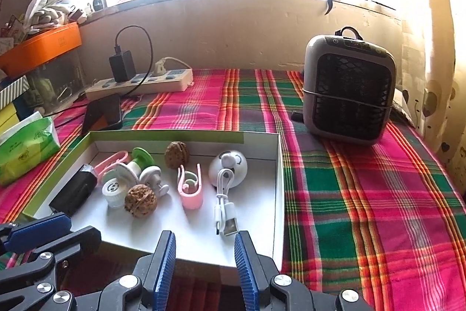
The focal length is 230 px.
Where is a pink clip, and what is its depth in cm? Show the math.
Position in the image: (189, 181)
Edges: (177, 188), (202, 185)
Size in pixels = √((202 - 177)² + (188 - 185)²) = 25 px
Physical size ≈ 2.2 cm
Distance = focal length × physical size / size in pixels = 230 × 2.2 / 25 = 20.2 cm
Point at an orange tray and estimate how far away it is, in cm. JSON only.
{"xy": [51, 44], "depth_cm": 39.3}
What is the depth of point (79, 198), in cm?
21.2
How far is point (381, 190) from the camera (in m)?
0.194
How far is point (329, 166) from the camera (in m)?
0.230
